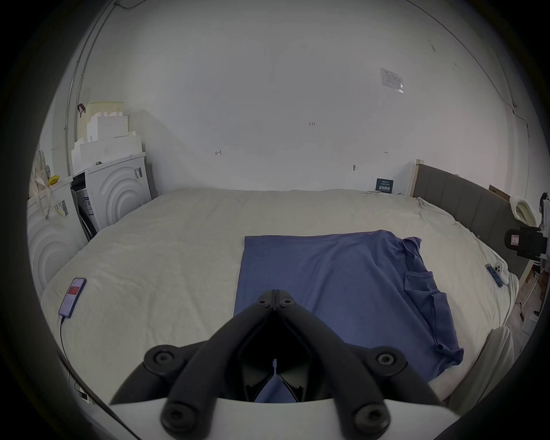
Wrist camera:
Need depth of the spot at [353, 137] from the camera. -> 38.7 inches
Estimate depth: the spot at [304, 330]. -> 2.5 inches
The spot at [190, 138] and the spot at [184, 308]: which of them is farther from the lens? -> the spot at [190, 138]
